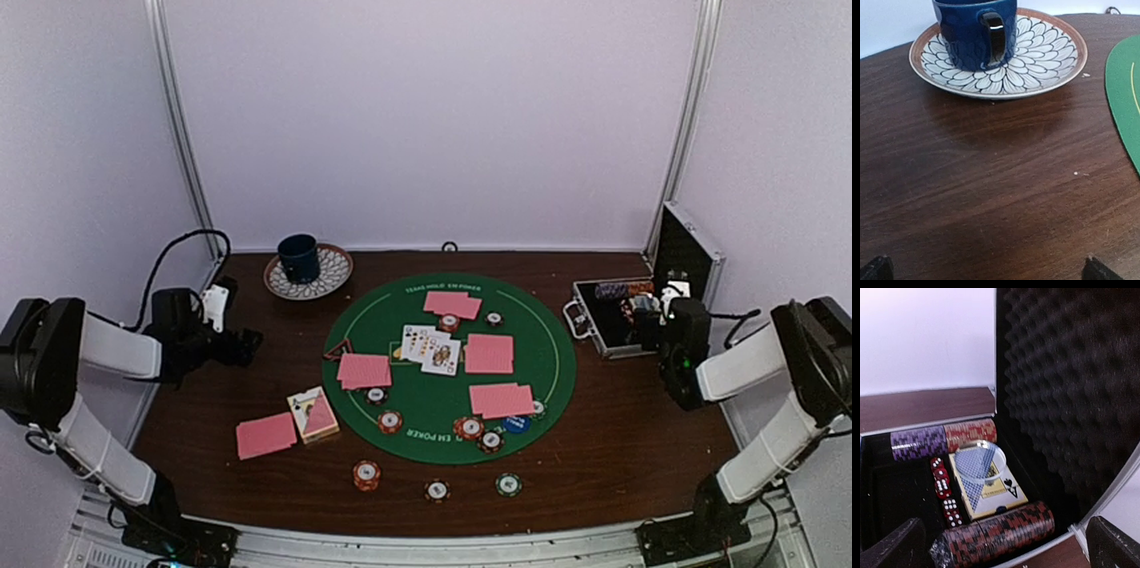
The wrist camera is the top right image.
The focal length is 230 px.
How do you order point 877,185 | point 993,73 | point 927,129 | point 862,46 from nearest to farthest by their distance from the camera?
point 877,185 → point 927,129 → point 993,73 → point 862,46

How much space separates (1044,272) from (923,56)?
0.840 feet

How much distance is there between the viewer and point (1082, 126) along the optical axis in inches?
8.69

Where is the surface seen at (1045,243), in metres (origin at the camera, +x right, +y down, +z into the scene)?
(0.035, 0.075, 0.156)

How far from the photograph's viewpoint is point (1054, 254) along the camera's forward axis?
5.95 inches

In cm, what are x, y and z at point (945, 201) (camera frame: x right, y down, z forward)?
(-4.3, 4.9, 17.6)

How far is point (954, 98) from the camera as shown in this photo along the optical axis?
246mm

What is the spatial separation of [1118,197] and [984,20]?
0.187m

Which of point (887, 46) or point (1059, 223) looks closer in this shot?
point (1059, 223)

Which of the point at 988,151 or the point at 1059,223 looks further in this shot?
the point at 988,151

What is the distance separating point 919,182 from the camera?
0.613 ft

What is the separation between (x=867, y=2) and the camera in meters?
0.279

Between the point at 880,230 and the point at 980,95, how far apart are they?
0.463ft

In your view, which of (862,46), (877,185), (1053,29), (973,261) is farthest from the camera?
(862,46)

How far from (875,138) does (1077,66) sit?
0.730 feet

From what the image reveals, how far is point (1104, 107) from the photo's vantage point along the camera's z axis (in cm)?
23.6

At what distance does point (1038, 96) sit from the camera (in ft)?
0.805

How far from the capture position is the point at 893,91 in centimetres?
26.0

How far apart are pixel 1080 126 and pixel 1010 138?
0.072 metres

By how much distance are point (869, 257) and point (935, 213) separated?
6.7cm

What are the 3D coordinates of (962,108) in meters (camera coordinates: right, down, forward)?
(-0.038, -0.032, 0.236)

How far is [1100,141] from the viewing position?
0.686ft
